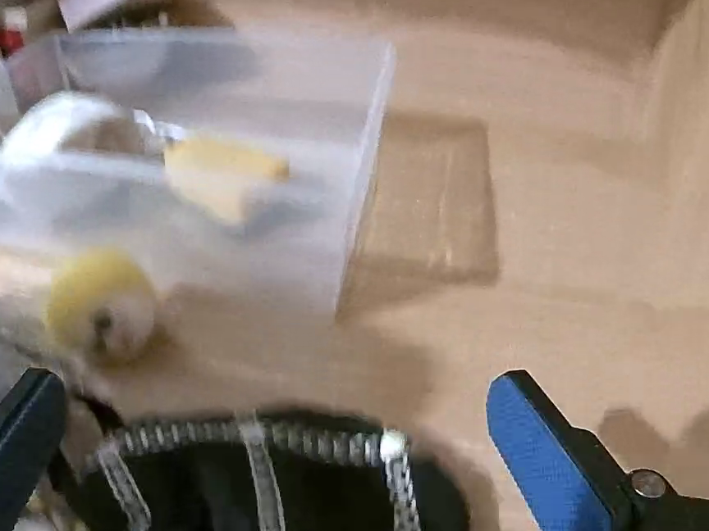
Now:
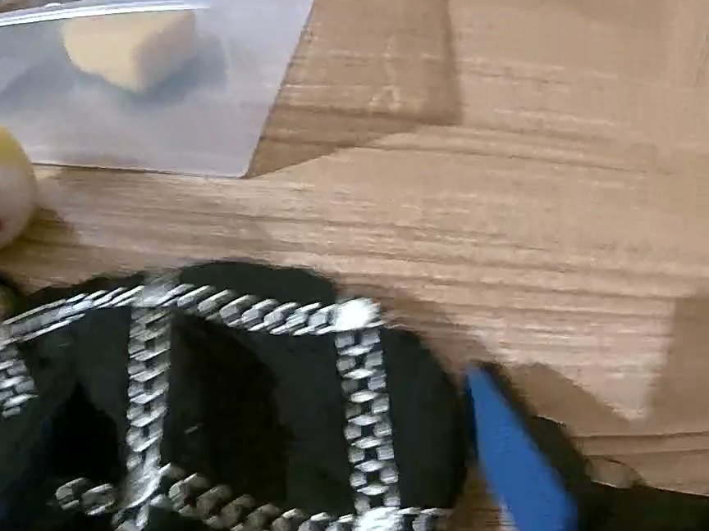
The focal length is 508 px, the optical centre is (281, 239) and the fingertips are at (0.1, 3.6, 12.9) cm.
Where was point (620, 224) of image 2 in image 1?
[618, 372]
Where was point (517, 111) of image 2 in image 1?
[543, 267]
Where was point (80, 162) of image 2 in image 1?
[183, 285]
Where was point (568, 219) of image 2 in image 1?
[577, 368]
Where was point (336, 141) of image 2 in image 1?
[400, 293]
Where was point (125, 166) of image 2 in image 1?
[224, 295]
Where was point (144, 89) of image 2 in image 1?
[241, 228]
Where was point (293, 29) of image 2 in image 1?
[366, 181]
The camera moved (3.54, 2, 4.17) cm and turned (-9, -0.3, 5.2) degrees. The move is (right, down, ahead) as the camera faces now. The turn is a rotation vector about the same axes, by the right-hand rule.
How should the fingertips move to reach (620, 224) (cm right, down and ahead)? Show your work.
Match in image 1: (618, 372)
Lens distortion: too large to triangulate
Estimated depth ≈ 14.4 cm
Right of the camera ≈ 11.5 cm
Down from the camera ≈ -0.5 cm
Offset = (right, down, depth) − fingertips = (11.5, -0.5, 14.4) − (0.1, 3.6, 12.9) = (11.4, -4.1, 1.5) cm
Between the fingers? no
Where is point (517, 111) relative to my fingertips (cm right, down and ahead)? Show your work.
Match in image 1: (543, 267)
Lens distortion: too large to triangulate
Estimated depth ≈ 18.4 cm
Right of the camera ≈ 9.5 cm
Down from the camera ≈ -5.2 cm
Offset = (right, down, depth) − fingertips = (9.5, -5.2, 18.4) − (0.1, 3.6, 12.9) = (9.4, -8.8, 5.5) cm
Between the fingers? no
